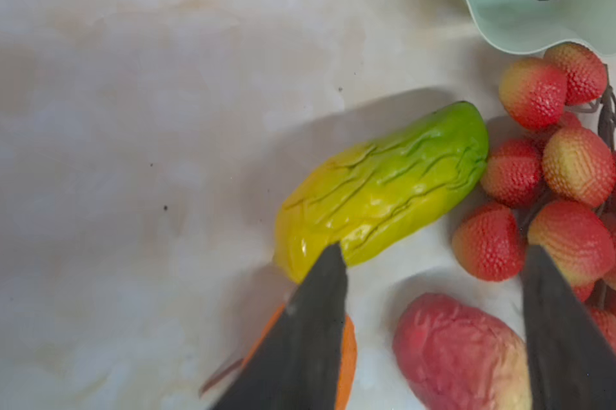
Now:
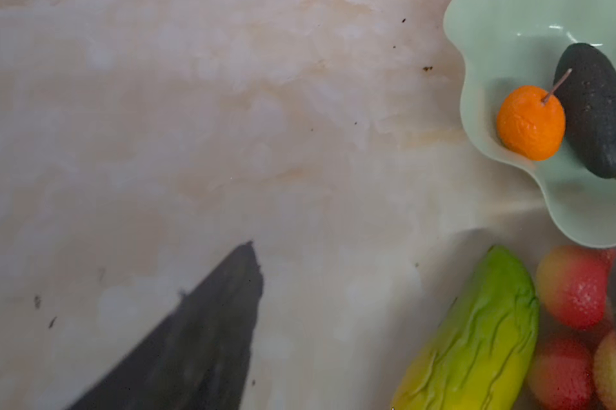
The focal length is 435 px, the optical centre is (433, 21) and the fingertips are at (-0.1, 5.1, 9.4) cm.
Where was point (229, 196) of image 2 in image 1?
[113, 31]
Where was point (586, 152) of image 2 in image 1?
out of view
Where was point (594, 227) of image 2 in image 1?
[523, 38]
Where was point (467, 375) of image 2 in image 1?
[393, 178]
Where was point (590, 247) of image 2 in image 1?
[524, 54]
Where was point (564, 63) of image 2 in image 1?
out of view
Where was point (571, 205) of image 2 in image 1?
[501, 23]
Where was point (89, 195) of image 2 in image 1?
out of view
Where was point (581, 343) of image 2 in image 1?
[531, 145]
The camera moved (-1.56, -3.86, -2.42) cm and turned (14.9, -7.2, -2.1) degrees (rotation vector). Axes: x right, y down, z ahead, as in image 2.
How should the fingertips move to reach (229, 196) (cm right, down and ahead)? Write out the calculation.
Same point in image 1: (113, 31)
Lens distortion: small, but non-square pixels can throw off triangulation
Depth ≈ 26.0 cm
Right of the camera ≈ -12.1 cm
Down from the camera ≈ 9.8 cm
From the fingertips = (right, down, depth) - fingertips = (-12.1, 9.8, 26.0) - (-0.1, 5.1, 9.4) = (-12.0, 4.7, 16.6) cm
Between the fingers? no
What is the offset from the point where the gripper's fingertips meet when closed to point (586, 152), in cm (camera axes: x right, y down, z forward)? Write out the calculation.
Same point in image 1: out of view, so can't triangulate
Depth ≈ 31.0 cm
Right of the camera ≈ 11.0 cm
Down from the camera ≈ 8.7 cm
From the fingertips = (right, down, depth) - fingertips = (11.0, 8.7, 31.0) - (-0.1, 5.1, 9.4) = (11.1, 3.6, 21.6) cm
Between the fingers? no
